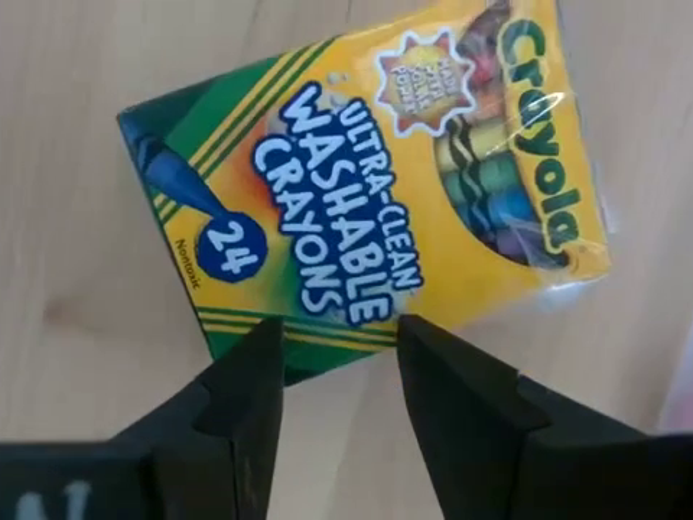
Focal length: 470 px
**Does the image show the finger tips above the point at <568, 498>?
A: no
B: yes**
B

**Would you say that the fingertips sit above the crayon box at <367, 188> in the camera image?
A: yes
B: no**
B

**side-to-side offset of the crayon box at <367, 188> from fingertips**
Right 0.6 centimeters.

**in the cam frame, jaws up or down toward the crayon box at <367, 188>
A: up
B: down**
A

